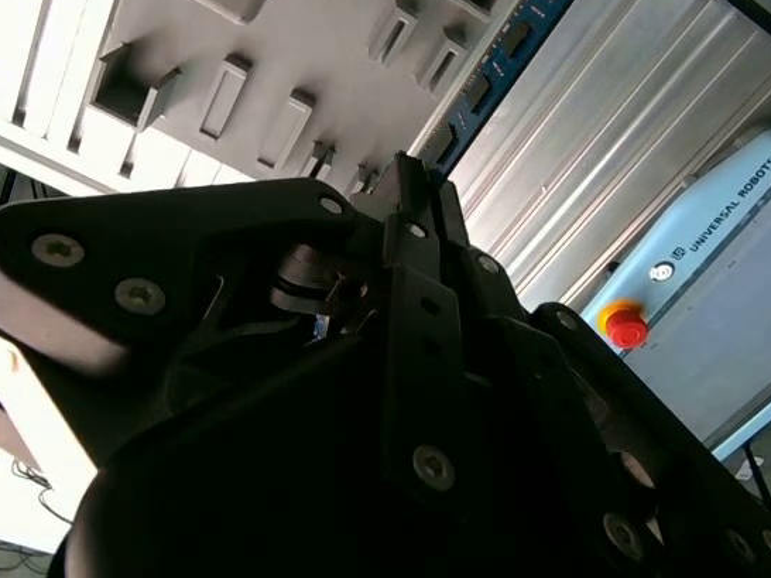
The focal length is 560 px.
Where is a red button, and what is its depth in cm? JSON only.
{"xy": [626, 328], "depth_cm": 41.1}
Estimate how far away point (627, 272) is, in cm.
41.0
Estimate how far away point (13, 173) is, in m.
1.073
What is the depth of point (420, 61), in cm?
36.3
